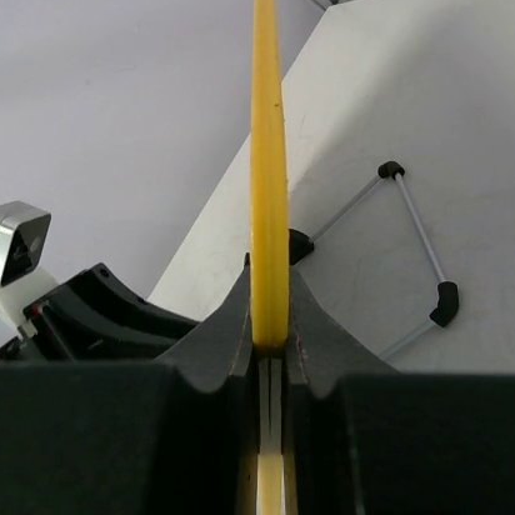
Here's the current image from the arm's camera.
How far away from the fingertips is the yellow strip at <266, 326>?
Looks like 5.1 centimetres.
